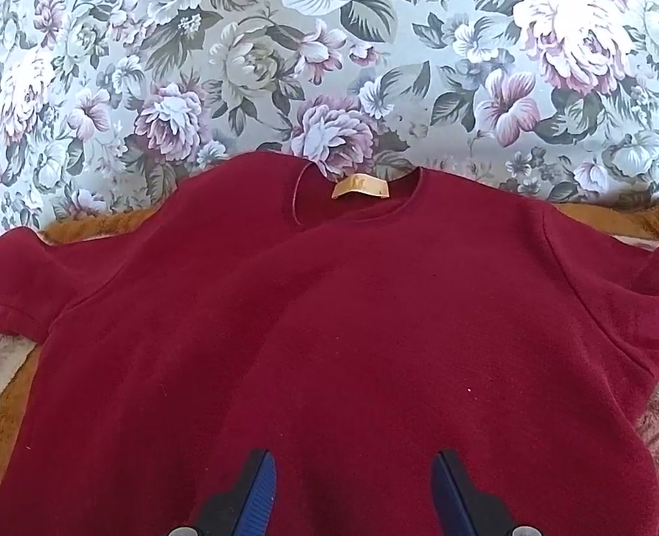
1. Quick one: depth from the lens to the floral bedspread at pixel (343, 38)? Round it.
31 cm
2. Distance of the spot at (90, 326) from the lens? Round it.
22 cm
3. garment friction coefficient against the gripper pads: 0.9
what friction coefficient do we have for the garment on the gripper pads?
0.9
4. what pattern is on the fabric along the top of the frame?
It has a print of pink and white flowers with grey-green leaves.
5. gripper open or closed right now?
open
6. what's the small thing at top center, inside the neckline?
a clothing label
